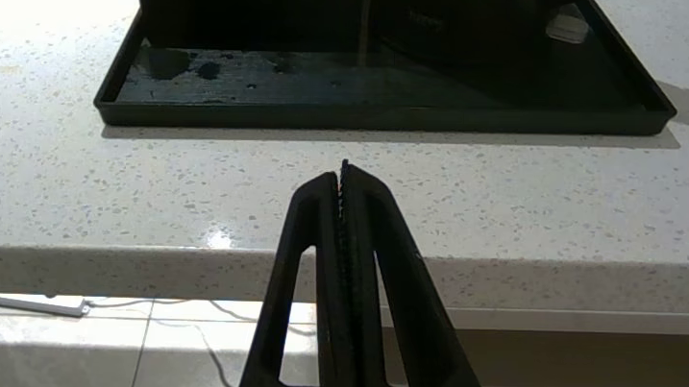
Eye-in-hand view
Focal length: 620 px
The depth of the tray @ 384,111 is 363 millimetres.
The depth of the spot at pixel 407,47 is 427 millimetres.
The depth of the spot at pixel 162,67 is 408 millimetres.
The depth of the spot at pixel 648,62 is 448 millimetres.
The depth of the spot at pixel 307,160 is 345 millimetres.
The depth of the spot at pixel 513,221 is 317 millimetres.
